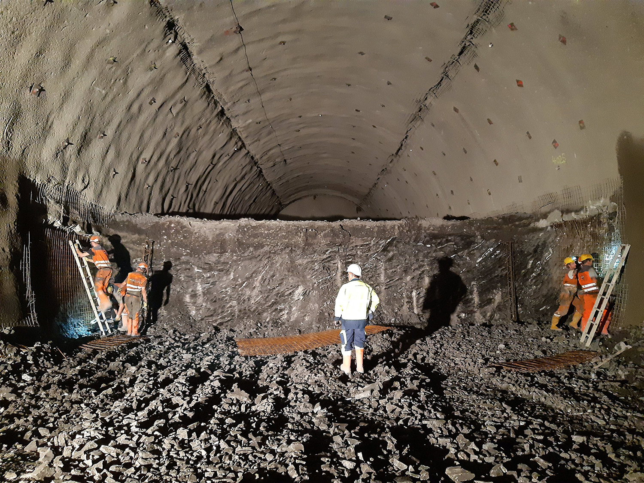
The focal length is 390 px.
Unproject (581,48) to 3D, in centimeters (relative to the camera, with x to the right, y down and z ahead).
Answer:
(287, -213, 426)

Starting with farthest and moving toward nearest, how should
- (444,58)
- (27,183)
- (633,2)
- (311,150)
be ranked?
1. (311,150)
2. (444,58)
3. (27,183)
4. (633,2)

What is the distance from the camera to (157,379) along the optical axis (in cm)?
399

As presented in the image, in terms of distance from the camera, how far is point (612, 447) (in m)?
2.89

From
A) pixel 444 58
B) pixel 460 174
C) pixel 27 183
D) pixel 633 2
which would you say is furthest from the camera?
pixel 460 174

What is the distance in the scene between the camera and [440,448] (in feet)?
9.41

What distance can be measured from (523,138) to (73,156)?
21.2 ft

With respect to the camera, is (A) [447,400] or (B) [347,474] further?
(A) [447,400]

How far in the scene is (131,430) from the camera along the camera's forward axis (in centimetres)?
298

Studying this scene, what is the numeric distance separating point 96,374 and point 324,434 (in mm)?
2598

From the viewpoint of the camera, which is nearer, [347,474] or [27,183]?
[347,474]

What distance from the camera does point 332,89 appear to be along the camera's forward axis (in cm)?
721

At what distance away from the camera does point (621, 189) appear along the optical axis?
480 cm

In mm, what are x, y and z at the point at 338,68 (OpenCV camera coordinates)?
(273, -2929, 6539)

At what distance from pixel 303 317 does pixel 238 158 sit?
4.43 m

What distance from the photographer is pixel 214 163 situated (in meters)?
8.43

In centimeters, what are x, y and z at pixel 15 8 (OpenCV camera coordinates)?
(-299, -226, 375)

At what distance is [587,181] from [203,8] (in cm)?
556

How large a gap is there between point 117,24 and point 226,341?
440 cm

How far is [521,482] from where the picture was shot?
2451 mm

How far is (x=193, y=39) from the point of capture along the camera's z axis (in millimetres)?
5359

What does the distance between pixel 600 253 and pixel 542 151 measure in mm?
1654
